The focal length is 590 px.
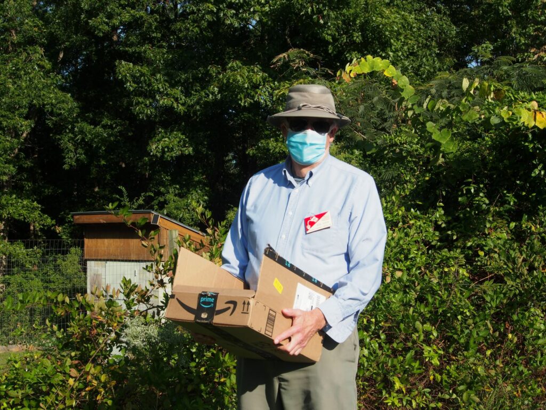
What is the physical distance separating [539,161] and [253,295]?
377 cm

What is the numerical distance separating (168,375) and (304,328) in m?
1.71

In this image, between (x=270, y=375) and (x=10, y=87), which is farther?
(x=10, y=87)

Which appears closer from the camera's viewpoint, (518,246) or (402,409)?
(402,409)

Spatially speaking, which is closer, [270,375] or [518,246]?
[270,375]

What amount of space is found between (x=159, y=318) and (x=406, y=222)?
1.97 metres

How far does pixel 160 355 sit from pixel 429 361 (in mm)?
1769

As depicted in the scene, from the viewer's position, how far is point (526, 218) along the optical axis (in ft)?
15.6

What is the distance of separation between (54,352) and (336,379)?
2553 mm

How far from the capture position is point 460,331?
388 cm

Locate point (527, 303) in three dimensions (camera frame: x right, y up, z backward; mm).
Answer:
(1796, -695, -4141)

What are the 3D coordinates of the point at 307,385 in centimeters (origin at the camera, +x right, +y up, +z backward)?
(14, -72, -233)

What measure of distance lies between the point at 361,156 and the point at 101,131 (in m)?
14.5

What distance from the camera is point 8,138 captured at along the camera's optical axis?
17.5 meters

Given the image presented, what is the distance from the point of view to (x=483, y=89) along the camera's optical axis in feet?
15.5

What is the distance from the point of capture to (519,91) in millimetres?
6000

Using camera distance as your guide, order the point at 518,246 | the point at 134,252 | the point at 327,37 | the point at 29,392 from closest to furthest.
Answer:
the point at 29,392 → the point at 518,246 → the point at 134,252 → the point at 327,37

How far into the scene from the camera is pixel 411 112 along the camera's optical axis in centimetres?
519

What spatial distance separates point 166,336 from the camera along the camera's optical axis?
3.81m

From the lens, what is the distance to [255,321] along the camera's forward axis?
2.01 metres

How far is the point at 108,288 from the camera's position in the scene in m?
4.06

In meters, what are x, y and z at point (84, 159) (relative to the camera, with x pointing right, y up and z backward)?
(-6.09, 1.47, -18.94)

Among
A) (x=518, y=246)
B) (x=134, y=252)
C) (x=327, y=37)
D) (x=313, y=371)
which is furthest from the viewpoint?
(x=327, y=37)
